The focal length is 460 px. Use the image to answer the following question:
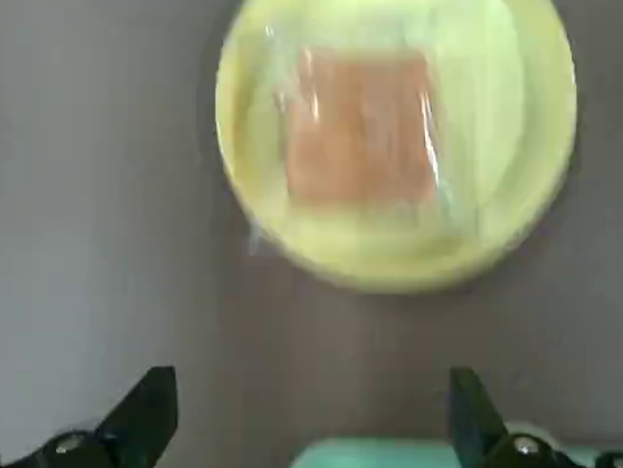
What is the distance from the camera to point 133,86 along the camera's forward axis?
279 mm

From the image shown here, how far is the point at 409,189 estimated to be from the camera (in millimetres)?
251

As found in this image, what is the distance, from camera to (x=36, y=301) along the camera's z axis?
0.300m

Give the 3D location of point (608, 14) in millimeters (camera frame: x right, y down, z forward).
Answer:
(157, -116, 231)

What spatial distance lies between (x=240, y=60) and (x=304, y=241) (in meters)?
0.106

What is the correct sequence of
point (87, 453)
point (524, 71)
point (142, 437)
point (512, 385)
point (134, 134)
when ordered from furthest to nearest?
point (134, 134) > point (512, 385) > point (524, 71) > point (142, 437) > point (87, 453)

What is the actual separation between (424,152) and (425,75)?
4.1cm

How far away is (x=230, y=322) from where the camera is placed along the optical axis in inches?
10.99

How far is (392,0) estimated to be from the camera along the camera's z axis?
245mm

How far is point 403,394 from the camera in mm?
264

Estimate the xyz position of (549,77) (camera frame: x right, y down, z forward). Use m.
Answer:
(0.122, -0.080, 0.227)

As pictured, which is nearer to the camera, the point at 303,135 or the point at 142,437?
the point at 142,437

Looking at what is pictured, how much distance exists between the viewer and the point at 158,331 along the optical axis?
0.944 feet

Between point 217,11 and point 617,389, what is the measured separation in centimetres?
30.9

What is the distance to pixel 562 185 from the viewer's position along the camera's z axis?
0.790ft

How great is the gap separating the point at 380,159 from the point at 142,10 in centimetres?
16.6

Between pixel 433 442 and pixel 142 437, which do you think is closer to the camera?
pixel 142 437

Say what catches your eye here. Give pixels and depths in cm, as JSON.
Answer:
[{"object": "yellow plate", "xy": [529, 111], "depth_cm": 23.4}]
